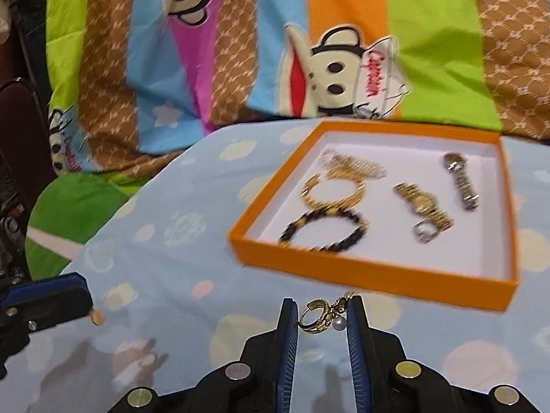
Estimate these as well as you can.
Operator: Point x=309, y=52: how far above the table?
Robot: 8.7 centimeters.
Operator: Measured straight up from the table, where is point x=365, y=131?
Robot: 1.8 centimeters.
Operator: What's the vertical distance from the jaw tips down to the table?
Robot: 7.1 centimeters.
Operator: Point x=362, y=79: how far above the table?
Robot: 3.5 centimeters.
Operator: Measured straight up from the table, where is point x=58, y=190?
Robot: 1.6 centimeters.
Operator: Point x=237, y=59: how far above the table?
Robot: 8.5 centimeters.
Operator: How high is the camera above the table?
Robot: 18.4 centimeters.
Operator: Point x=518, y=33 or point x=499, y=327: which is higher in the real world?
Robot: Point x=518, y=33.
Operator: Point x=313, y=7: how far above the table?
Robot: 15.9 centimeters.
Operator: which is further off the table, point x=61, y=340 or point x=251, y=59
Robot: Point x=251, y=59.
